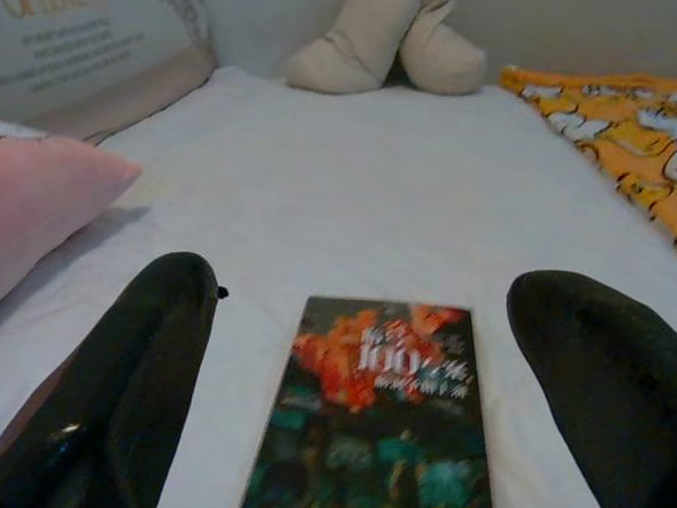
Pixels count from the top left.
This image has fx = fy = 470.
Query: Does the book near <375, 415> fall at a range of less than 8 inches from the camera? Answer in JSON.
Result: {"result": false}
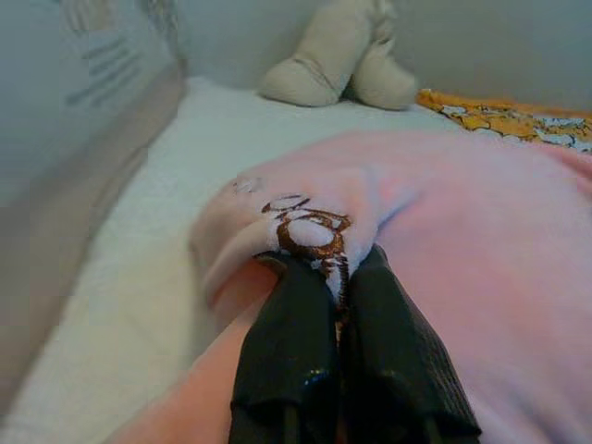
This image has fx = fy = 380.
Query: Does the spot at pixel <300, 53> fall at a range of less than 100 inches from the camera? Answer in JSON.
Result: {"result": true}
